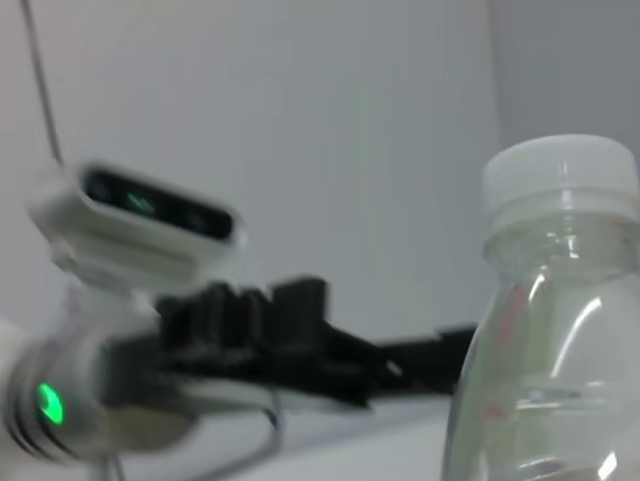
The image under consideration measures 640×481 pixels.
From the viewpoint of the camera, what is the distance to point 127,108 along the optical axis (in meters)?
0.793

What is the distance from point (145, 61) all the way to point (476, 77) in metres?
0.304

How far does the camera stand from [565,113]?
2.574 feet

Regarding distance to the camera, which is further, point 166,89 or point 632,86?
point 166,89

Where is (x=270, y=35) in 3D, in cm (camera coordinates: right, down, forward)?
(-4.2, -17.6, 82.0)

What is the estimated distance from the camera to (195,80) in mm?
806

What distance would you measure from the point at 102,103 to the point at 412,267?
1.035ft

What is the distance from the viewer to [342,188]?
858 millimetres

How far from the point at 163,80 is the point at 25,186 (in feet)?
0.460

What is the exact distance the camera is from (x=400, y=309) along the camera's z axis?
891mm

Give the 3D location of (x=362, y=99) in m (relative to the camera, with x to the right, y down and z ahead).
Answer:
(0.039, -0.127, 0.853)

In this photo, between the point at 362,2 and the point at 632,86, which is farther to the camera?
the point at 362,2

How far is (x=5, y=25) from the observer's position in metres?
0.755

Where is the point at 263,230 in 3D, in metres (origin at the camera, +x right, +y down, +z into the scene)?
(-0.050, -0.009, 0.840)

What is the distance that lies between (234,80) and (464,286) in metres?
0.294

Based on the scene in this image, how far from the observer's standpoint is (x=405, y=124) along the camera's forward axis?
0.869 metres

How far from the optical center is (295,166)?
0.842m

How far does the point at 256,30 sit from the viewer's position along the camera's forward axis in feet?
2.677

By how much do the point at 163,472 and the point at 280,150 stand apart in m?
0.302

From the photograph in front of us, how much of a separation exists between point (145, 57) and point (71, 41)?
0.193ft
